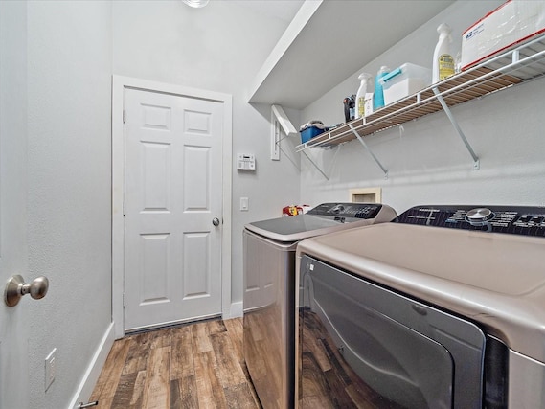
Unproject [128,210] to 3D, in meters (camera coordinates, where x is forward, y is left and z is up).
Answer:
(2.00, 1.23, -0.05)

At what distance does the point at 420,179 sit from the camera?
134cm

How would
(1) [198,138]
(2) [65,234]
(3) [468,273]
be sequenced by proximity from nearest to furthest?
(3) [468,273], (2) [65,234], (1) [198,138]

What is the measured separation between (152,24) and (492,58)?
7.96 feet

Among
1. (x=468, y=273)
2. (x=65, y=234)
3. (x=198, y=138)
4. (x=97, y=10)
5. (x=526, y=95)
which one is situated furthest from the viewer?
(x=198, y=138)

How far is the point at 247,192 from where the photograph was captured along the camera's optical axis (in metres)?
2.41

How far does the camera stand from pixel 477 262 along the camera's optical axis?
1.82 ft

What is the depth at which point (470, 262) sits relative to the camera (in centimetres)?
56

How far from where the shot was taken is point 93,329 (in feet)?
4.89

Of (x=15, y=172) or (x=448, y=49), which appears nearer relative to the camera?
(x=15, y=172)

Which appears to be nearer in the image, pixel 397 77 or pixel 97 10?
pixel 397 77

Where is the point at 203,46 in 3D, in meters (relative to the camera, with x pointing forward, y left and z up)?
(2.22, 0.65, 1.48)

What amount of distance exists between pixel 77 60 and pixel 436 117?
1944 mm

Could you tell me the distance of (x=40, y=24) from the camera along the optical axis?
3.03 ft

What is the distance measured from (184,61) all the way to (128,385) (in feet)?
8.25

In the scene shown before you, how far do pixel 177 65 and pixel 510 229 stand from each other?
251 centimetres

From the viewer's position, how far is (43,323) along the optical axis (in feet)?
3.07

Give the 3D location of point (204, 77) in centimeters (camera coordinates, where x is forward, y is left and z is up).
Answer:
(224, 65, 120)

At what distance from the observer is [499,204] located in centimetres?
101

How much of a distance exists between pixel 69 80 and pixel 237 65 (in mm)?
1538

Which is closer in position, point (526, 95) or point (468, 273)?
point (468, 273)

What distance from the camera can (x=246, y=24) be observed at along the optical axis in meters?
2.37

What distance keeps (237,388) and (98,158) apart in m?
1.75
